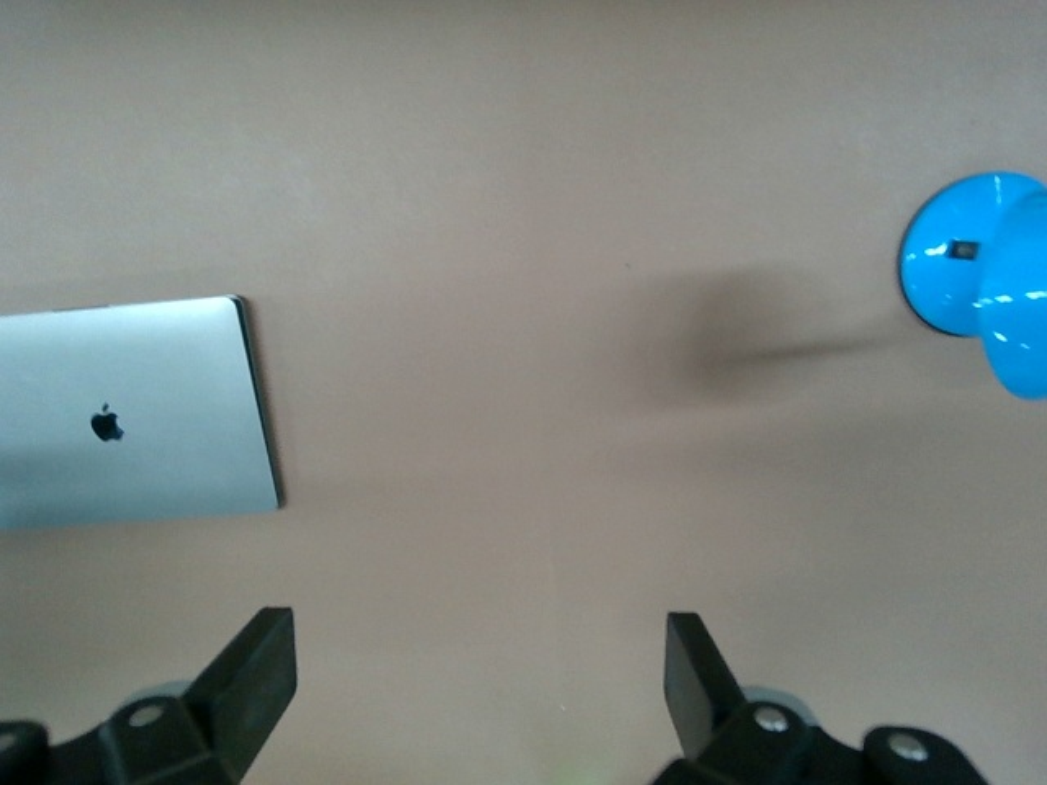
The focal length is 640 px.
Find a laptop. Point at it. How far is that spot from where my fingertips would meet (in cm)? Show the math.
Where the fingertips would meet: at (485, 625), depth ≈ 16.4 cm
Laptop: at (133, 421), depth ≈ 60.2 cm
Forward = object depth - fingertip depth = 60.2 - 16.4 = 43.8 cm
Right of the fingertips ≈ -36.7 cm
Down from the fingertips ≈ -3.5 cm
Straight-line distance = √(forward² + right² + down²) = √(43.8² + (-36.7)² + (-3.5)²) = 57.3 cm
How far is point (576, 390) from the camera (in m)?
0.59
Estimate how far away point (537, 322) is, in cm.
58.1
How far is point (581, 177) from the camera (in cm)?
55.1
